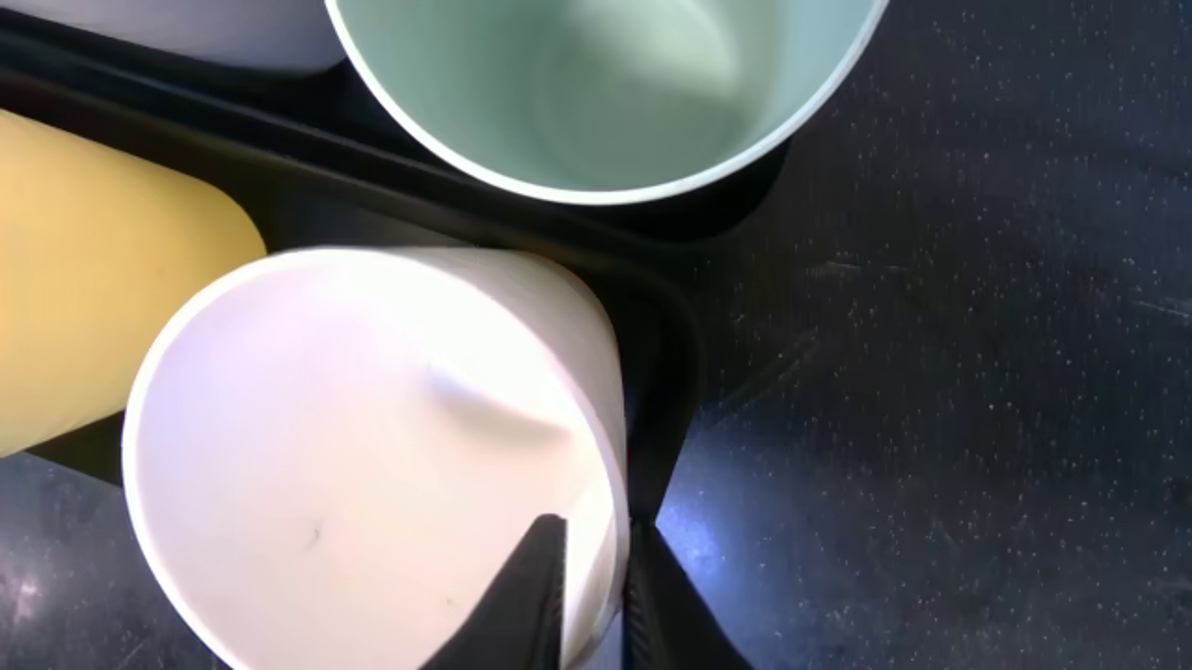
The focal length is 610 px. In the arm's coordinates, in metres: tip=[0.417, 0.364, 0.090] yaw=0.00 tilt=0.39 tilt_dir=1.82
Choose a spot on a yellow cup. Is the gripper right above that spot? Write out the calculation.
Yellow cup: pixel (121, 233)
Spot straight below the gripper: (620, 428)
Error right in the image ≈ -0.092 m
Error up in the image ≈ 0.047 m
Image right, in the arm's axes = (cos(yaw), sin(yaw)) = (cos(0.00), sin(0.00)) = (1.000, 0.000)
Image up, in the arm's axes = (-sin(yaw), cos(yaw)) = (0.000, 1.000)
Move = error right × image right + error up × image up = -0.092 × (1.000, 0.000) + 0.047 × (0.000, 1.000) = (-0.092, 0.047) m
Target = tip + move = (0.417, 0.364) + (-0.092, 0.047) = (0.325, 0.411) m
Length of the move = √((-0.092)² + 0.047²) = 0.103 m
Lined up (within 0.02 m)? 0.103 ≥ 0.02, so no
